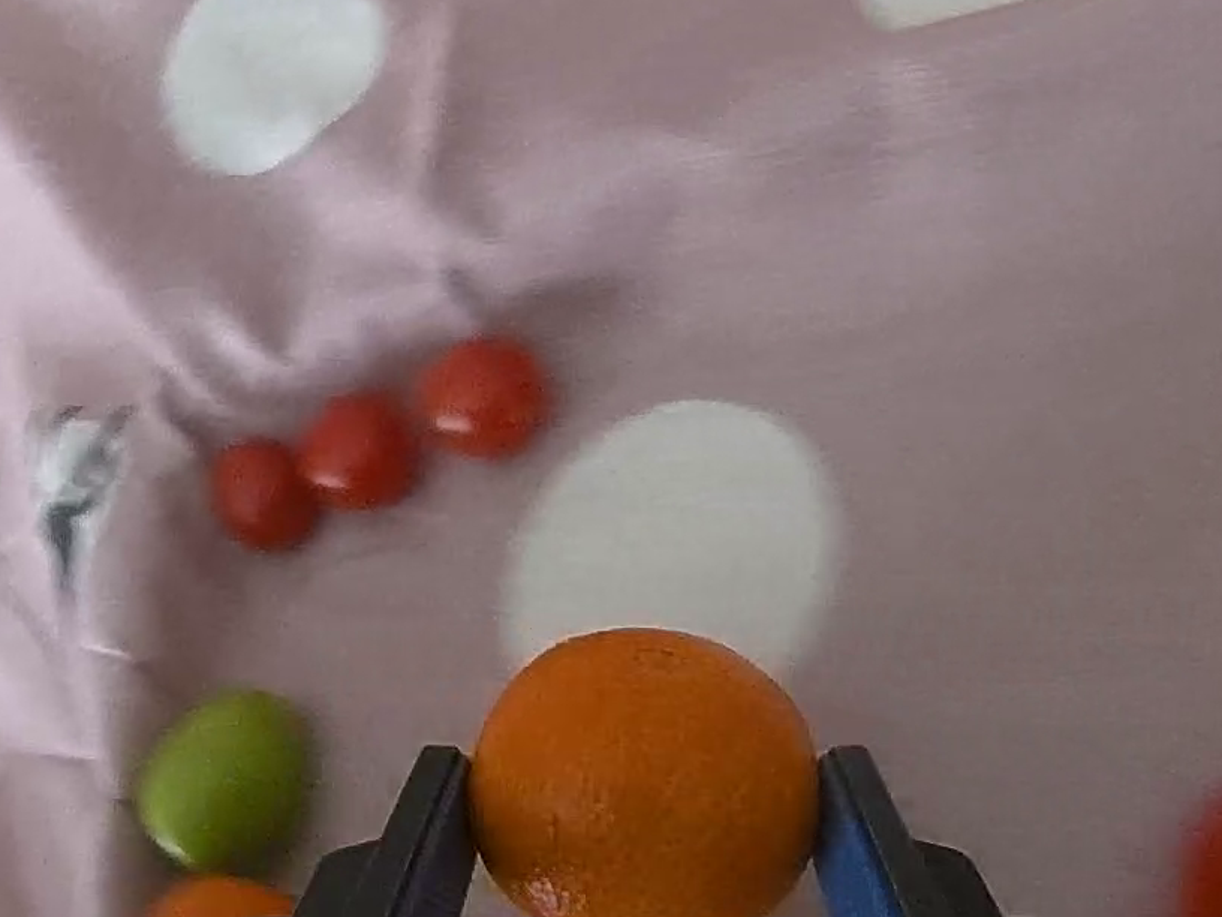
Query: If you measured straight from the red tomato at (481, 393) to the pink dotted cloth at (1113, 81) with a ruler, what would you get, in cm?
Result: approximately 14.5cm
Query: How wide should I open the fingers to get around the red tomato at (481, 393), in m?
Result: approximately 0.028m
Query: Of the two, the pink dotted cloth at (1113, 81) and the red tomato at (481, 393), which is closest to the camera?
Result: the pink dotted cloth
